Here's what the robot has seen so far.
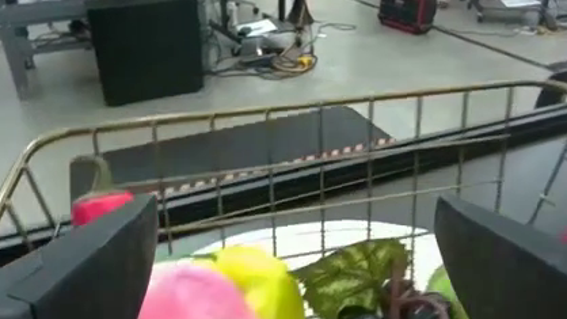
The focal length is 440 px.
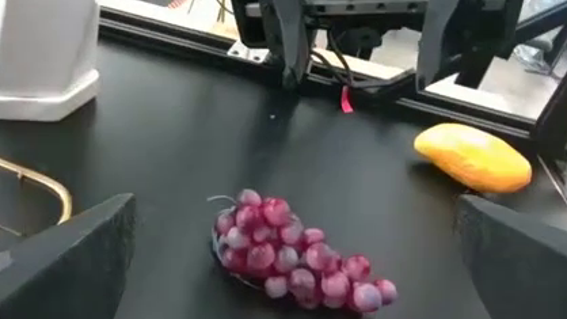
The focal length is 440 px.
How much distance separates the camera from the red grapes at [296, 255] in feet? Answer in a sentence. From the viewpoint of this photo, the red grapes at [296, 255] are 1.0 ft away.
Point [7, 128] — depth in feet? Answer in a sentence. The depth at point [7, 128] is 1.3 ft.
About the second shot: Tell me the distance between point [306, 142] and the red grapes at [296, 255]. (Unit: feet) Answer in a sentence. The vector from point [306, 142] to the red grapes at [296, 255] has a length of 0.7 ft.
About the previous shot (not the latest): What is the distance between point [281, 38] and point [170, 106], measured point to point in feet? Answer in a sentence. The actual distance between point [281, 38] and point [170, 106] is close to 3.7 ft.
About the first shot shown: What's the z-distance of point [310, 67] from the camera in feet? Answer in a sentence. Looking through the camera, point [310, 67] is about 9.4 ft away.
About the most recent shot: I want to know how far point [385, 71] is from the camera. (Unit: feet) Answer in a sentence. The depth of point [385, 71] is 2.3 ft.
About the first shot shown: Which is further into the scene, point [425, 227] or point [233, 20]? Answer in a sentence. Between point [425, 227] and point [233, 20], the object deeper in the scene is point [233, 20].
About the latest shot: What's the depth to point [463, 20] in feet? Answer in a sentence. The distance from the camera to point [463, 20] is 0.9 ft.
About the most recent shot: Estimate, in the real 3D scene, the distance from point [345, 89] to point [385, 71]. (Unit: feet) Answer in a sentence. The distance from point [345, 89] to point [385, 71] is 0.4 ft.
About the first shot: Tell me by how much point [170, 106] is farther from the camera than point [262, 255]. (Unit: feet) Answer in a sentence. The depth gap between point [262, 255] and the farther point [170, 106] is 7.1 ft.
